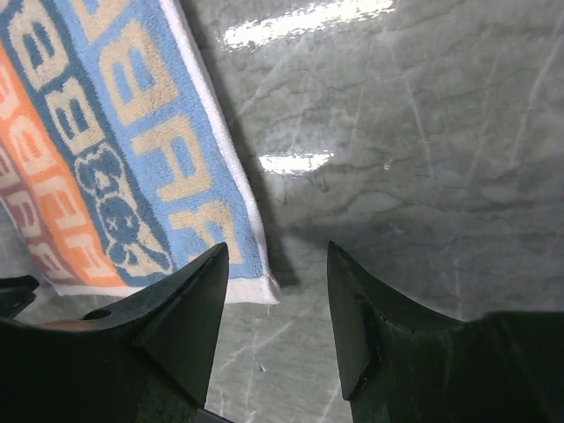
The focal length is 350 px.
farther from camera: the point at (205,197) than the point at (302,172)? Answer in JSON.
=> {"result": true}
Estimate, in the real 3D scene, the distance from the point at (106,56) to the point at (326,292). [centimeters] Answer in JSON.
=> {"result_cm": 14.9}
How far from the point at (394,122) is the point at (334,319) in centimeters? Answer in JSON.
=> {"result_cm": 7.2}
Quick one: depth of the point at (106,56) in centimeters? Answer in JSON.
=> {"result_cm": 15.9}
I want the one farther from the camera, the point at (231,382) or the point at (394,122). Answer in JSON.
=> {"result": "point at (231,382)"}
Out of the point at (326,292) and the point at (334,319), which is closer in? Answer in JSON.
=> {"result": "point at (334,319)"}
